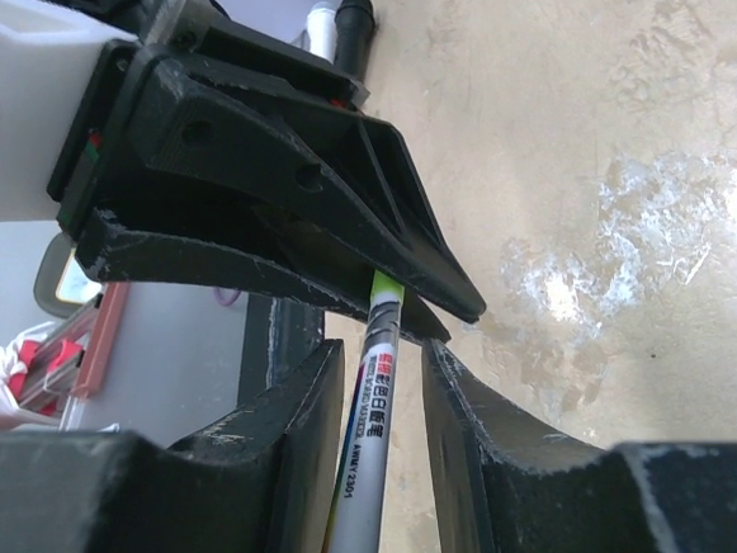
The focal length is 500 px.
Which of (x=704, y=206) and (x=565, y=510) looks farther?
(x=704, y=206)

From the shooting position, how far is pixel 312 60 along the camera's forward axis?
172 mm

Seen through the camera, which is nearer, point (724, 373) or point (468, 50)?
point (724, 373)

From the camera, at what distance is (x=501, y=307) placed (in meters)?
0.325

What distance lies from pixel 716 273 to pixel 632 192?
0.239 ft

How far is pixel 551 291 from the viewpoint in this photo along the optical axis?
30.5 centimetres

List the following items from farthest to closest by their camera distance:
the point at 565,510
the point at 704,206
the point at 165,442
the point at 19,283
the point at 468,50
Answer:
the point at 19,283 → the point at 165,442 → the point at 468,50 → the point at 704,206 → the point at 565,510

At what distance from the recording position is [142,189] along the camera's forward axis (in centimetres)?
13.8

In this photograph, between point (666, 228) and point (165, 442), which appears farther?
point (165, 442)

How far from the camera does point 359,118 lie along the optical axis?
17.2cm

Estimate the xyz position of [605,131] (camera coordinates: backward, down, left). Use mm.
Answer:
(-327, -97, -158)

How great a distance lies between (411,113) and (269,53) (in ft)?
1.186

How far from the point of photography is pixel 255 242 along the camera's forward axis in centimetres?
15.8

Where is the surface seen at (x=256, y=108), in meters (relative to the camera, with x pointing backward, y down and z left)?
(-0.137, -0.046, 0.030)

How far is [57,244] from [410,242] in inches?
64.59

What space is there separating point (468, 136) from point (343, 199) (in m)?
0.307

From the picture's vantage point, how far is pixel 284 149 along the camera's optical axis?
131 mm

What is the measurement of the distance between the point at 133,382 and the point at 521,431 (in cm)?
67.9

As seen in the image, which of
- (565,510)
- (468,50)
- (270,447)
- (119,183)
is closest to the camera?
(565,510)

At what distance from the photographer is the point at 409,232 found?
172 mm

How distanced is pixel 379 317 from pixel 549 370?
172 mm

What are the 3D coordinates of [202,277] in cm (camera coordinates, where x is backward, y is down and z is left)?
(-15.3, 0.0, 5.0)

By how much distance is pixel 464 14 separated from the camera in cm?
50.2
